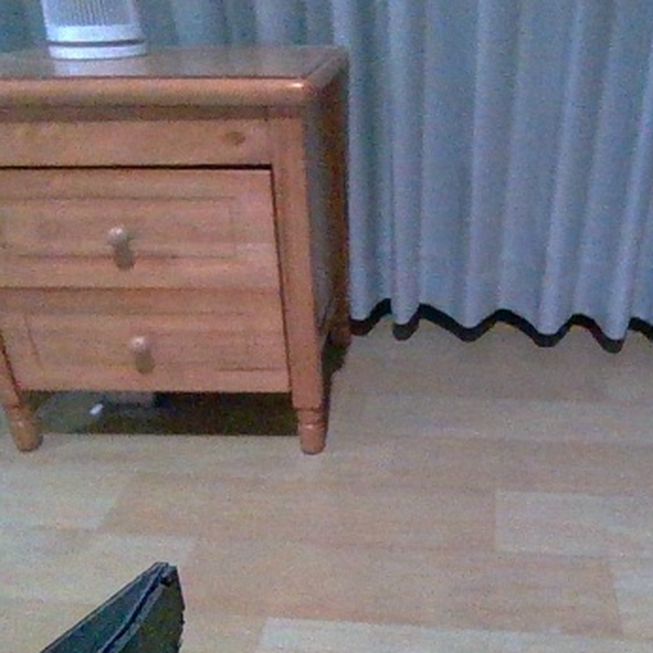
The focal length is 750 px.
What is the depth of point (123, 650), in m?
0.083
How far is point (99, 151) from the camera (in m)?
0.840
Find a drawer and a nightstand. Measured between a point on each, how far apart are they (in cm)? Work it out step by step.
Drawer: at (46, 227), depth ≈ 88.2 cm
Nightstand: at (142, 208), depth ≈ 87.1 cm
Offset across the image ≈ 12.0 cm
Depth offset = 88.2 - 87.1 = 1.1 cm
Straight-line distance = √(offset across the image² + depth offset²) = √(12.0² + 1.1²) = 12.1 cm
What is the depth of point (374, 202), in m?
1.216
